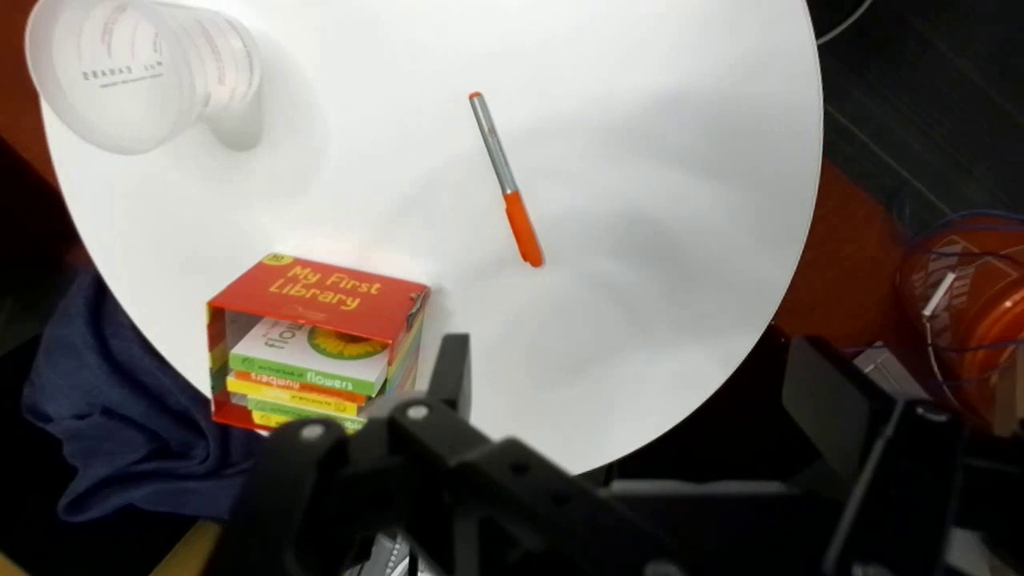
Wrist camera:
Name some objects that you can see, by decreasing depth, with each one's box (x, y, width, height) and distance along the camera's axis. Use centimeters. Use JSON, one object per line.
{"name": "orange round container", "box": [898, 218, 126, 204], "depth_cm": 95.3}
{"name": "dark blue cloth", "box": [22, 270, 238, 251], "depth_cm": 69.6}
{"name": "orange pen", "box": [469, 92, 75, 175], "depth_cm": 46.0}
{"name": "small board book", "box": [206, 254, 224, 177], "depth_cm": 41.8}
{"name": "clear plastic cup", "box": [26, 0, 236, 154], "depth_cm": 37.0}

